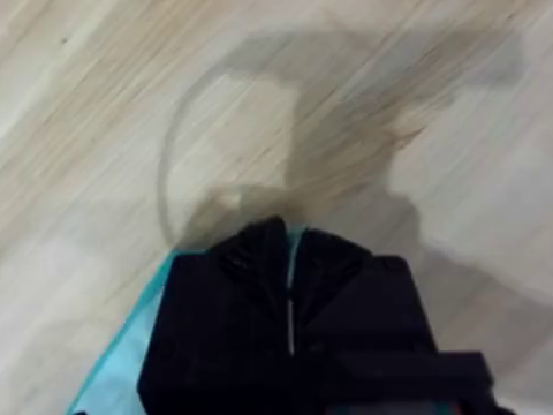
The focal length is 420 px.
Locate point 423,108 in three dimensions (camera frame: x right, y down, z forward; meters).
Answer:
(0.086, -0.057, 0.243)

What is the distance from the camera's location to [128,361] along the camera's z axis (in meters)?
0.273

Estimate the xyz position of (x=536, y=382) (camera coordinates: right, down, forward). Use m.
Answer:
(0.155, 0.105, 0.249)

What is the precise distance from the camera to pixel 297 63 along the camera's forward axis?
0.812 feet

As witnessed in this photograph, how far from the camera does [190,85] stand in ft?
0.837

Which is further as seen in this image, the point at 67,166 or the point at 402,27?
the point at 67,166

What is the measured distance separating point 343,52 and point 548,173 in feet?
0.452

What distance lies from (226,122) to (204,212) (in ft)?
0.186

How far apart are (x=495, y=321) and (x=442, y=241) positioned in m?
0.057

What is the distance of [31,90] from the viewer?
0.266 m

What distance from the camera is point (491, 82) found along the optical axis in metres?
0.238

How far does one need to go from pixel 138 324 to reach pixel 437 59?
0.243 meters

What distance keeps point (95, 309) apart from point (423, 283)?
20.7cm

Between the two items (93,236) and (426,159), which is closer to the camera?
(426,159)

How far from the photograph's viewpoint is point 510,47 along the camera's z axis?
0.771 feet

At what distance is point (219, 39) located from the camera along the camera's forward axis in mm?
251

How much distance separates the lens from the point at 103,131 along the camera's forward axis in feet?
0.864

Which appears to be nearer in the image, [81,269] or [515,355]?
[515,355]

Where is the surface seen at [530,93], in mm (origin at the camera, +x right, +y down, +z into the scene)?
(145, -65, 236)

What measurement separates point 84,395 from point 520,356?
27.5 cm

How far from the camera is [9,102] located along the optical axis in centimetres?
26.8
